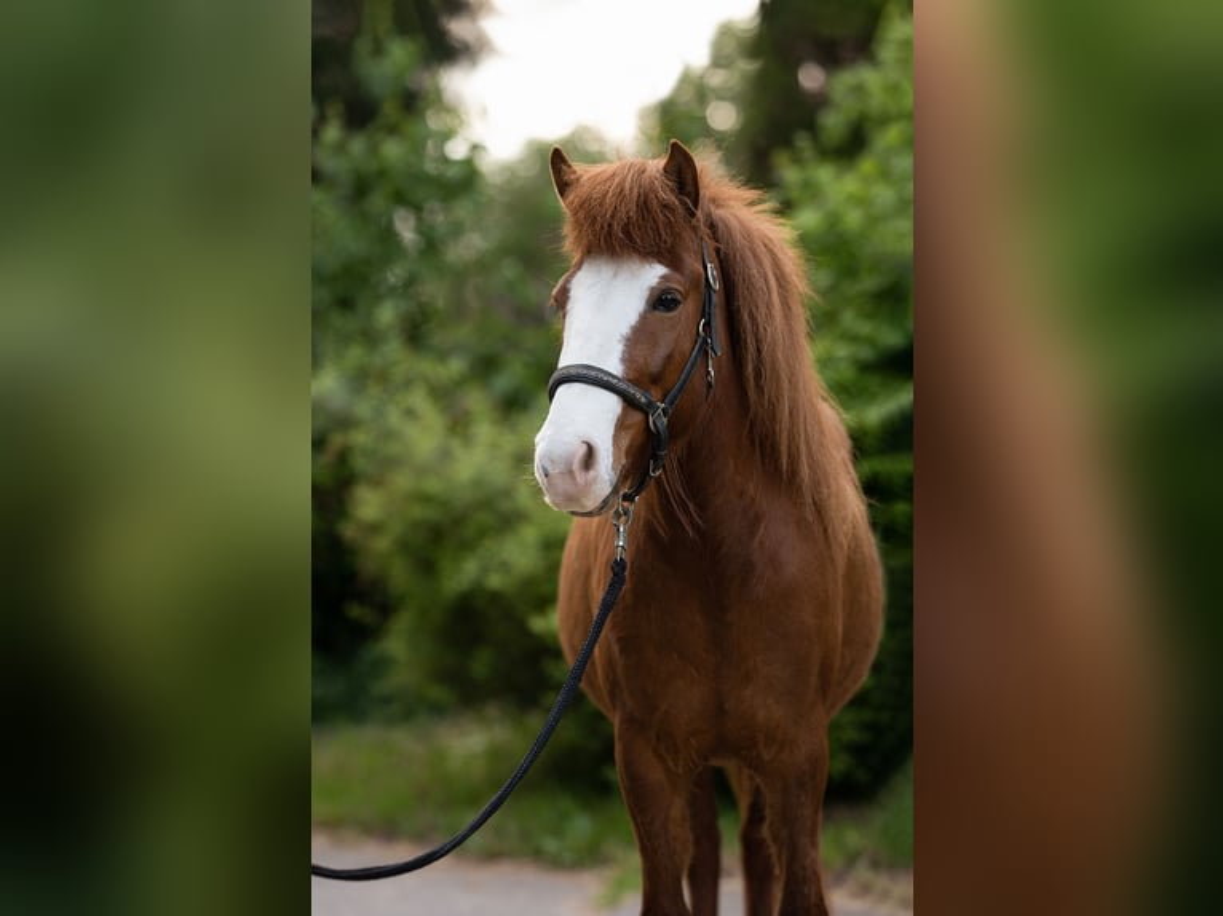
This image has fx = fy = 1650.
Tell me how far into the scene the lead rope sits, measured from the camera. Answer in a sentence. The camera is 2.40 m from the lead rope.
